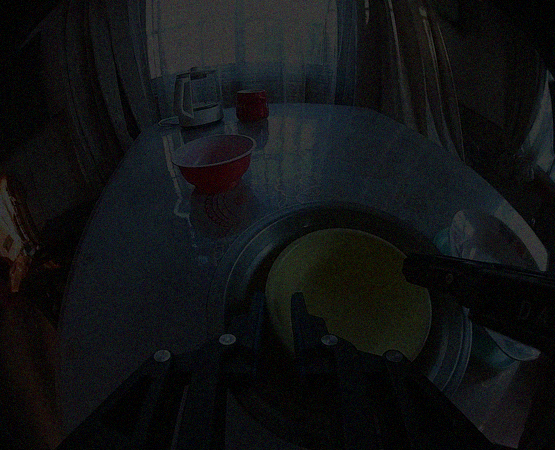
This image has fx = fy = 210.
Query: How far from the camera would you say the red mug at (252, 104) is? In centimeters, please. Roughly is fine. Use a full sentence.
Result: The depth of the red mug at (252, 104) is 49 centimeters.
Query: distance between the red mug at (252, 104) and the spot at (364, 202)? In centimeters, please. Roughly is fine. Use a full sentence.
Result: The distance separating the red mug at (252, 104) and the spot at (364, 202) is roughly 41 centimeters.
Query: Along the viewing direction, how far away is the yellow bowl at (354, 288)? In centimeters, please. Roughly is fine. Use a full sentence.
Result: The photo places the yellow bowl at (354, 288) at a depth of 16 centimeters.
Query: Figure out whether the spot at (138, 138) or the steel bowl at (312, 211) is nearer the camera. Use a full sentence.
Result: Comparing how far the steel bowl at (312, 211) and the spot at (138, 138) are from the camera, the nearer is the steel bowl at (312, 211).
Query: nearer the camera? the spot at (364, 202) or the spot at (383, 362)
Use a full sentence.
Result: Comparing how far the spot at (364, 202) and the spot at (383, 362) are from the camera, the nearer is the spot at (383, 362).
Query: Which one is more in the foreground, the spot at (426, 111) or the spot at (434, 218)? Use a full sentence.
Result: Comparing the spot at (426, 111) with the spot at (434, 218), the nearer to the camera is the spot at (434, 218).
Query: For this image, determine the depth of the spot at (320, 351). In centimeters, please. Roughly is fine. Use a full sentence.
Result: In camera coordinates, the spot at (320, 351) has a depth of 7 centimeters.
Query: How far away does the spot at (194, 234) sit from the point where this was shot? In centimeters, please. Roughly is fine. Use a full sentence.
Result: In this image, the depth of the spot at (194, 234) is roughly 22 centimeters.
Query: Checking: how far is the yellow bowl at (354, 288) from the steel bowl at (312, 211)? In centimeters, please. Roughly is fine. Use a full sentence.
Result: The estimated distance from the steel bowl at (312, 211) to the yellow bowl at (354, 288) is 7 centimeters.
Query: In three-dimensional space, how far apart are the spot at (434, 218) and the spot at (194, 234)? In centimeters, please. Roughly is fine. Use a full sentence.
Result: As the crow flies, the spot at (434, 218) to the spot at (194, 234) is 32 centimeters.
